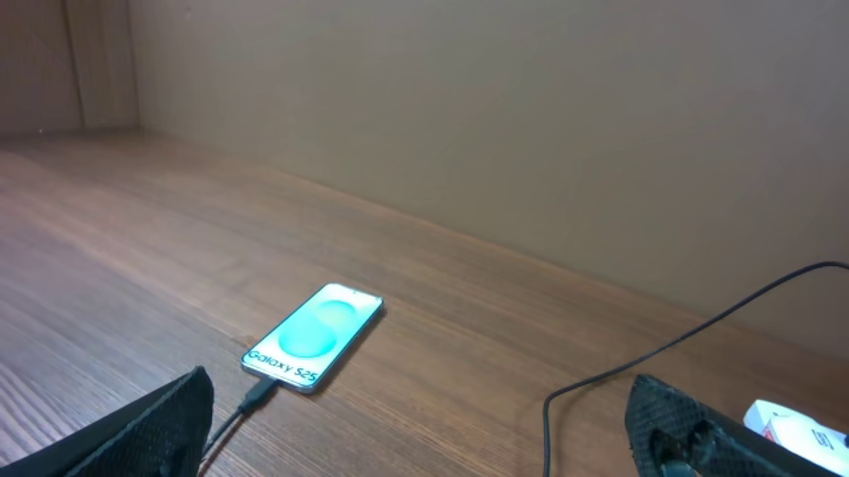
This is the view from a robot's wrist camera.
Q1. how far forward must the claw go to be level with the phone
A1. 21.6 centimetres

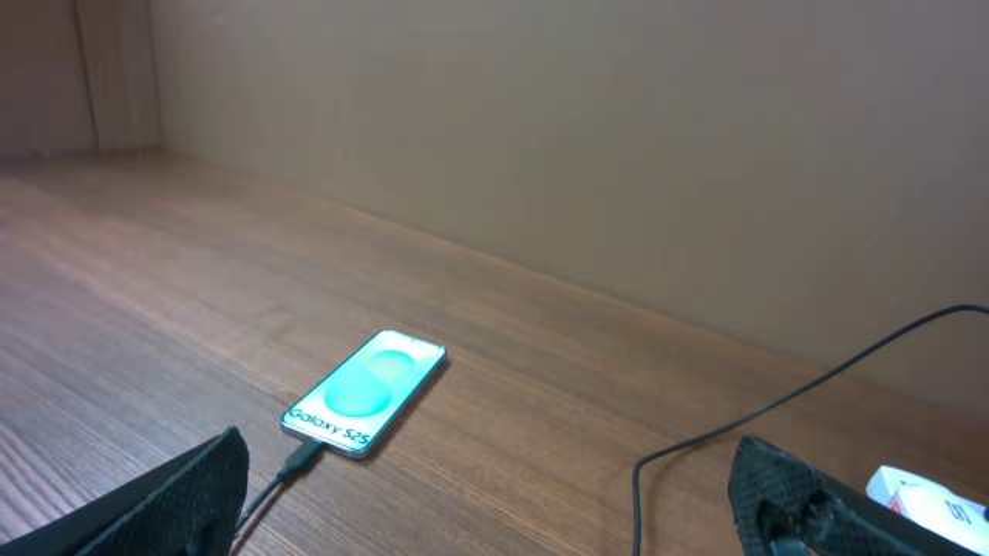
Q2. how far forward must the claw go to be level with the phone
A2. 21.6 centimetres

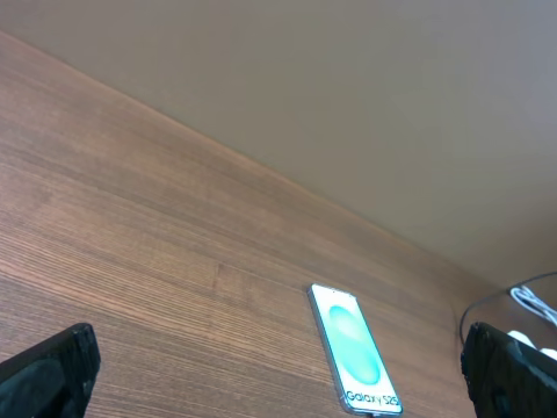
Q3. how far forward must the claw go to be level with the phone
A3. 16.5 centimetres

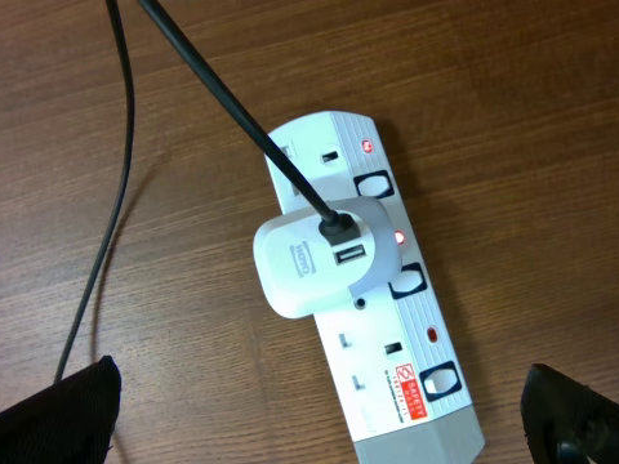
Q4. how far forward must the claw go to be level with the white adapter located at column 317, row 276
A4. 9.6 centimetres

